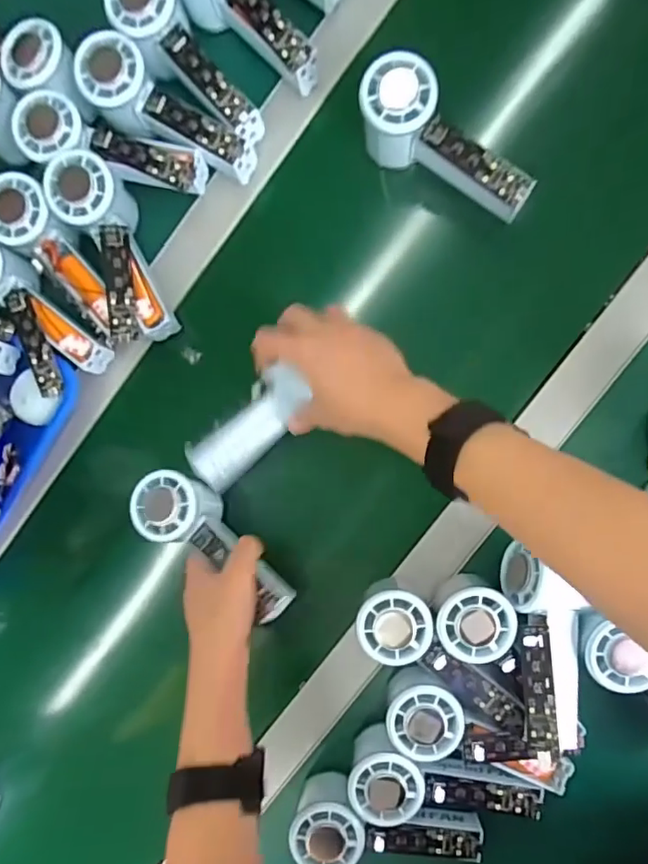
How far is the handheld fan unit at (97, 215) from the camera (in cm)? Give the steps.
Opposite edges: (65, 151), (152, 341)
Real span ≈ 18.3 cm
Span in the image = √((152 − 65)² + (341 − 151)²) = 209 px
Focal length ≈ 550 px
Depth = focal length × real span / span in the image = 550 × 18.3 / 209 = 48.2 cm
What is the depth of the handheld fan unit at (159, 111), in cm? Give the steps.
Opposite edges: (82, 40), (245, 184)
Real span ≈ 18.8 cm
Span in the image = √((245 − 82)² + (184 − 40)²) = 217 px
Depth = focal length × real span / span in the image = 550 × 18.8 / 217 = 47.6 cm
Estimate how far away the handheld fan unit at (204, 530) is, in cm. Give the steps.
Opposite edges: (136, 484), (292, 600)
Real span ≈ 16.4 cm
Span in the image = √((292 − 136)² + (600 − 484)²) = 194 px
Depth = focal length × real span / span in the image = 550 × 16.4 / 194 = 46.5 cm
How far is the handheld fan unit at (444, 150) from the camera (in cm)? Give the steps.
Opposite edges: (369, 64), (512, 221)
Real span ≈ 17.0 cm
Span in the image = √((512 − 369)² + (221 − 64)²) = 212 px
Depth = focal length × real span / span in the image = 550 × 17.0 / 212 = 44.1 cm
